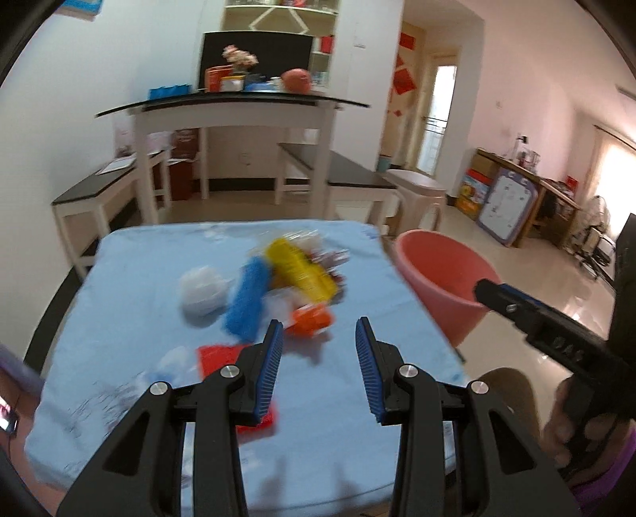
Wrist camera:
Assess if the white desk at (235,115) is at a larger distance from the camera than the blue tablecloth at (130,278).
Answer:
Yes.
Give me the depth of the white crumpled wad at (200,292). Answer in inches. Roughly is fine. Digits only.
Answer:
10
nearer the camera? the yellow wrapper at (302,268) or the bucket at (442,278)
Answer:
yellow wrapper
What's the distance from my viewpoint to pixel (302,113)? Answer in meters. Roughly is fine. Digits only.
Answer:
0.63
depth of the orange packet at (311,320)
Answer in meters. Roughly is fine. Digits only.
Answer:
0.24
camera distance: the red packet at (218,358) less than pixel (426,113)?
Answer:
Yes.
